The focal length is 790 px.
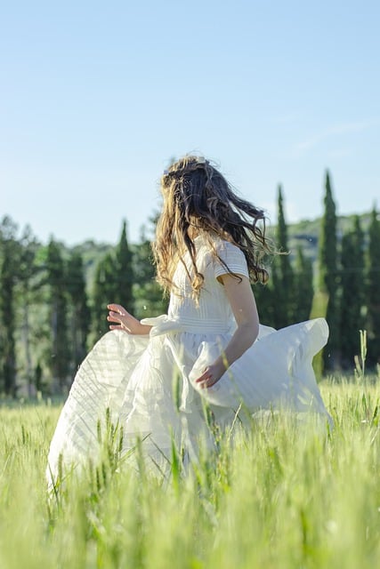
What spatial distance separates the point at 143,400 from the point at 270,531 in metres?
1.91

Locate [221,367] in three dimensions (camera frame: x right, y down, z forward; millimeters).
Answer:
(129, 346, 3275)

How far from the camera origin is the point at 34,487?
6.60 ft

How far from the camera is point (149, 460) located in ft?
10.2

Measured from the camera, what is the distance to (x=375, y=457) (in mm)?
2109

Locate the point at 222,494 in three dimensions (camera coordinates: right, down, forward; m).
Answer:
(0.08, 0.51, 1.93)

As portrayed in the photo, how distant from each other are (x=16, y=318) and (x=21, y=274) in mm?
2231

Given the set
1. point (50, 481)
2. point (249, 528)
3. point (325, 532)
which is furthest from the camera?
point (50, 481)

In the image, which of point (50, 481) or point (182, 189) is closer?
point (50, 481)

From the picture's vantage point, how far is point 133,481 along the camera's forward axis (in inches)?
61.7

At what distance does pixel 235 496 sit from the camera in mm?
1417

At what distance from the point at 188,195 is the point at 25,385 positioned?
4096cm

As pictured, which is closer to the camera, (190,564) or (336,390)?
(190,564)

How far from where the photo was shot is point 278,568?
4.25 ft

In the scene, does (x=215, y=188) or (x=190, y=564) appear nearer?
(x=190, y=564)

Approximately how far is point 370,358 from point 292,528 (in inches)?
1822

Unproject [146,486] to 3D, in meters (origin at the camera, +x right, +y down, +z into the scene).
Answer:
(-0.09, 0.44, 1.70)

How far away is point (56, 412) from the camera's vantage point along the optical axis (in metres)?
6.56

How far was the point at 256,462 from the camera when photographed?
1.97m

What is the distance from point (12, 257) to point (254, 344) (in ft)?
121

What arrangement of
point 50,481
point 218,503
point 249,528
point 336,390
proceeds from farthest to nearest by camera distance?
point 336,390 > point 50,481 > point 218,503 > point 249,528

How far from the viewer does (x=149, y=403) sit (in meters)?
3.51

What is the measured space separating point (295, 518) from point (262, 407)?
1.82 m
